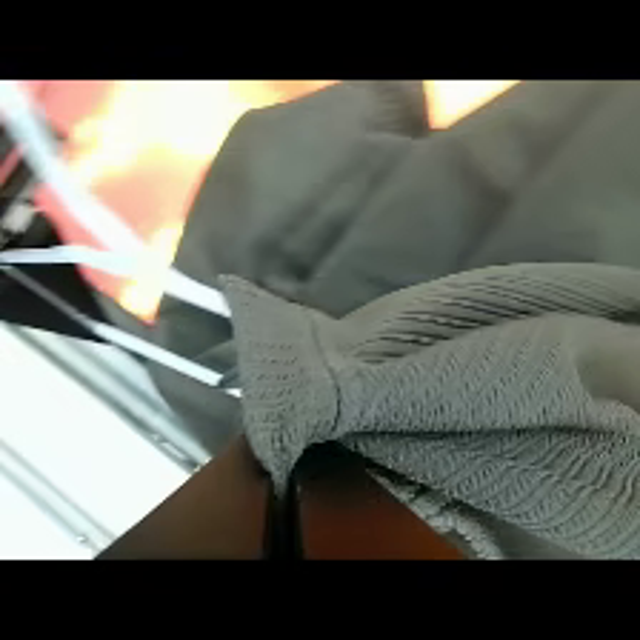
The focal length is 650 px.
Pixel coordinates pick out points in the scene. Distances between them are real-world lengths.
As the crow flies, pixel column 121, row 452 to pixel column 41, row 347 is 0.119 metres.
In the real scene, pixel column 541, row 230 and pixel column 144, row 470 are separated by 0.342 metres, point to point.
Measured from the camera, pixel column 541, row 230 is 0.420 metres away.
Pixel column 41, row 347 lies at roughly 0.563 metres from the camera.
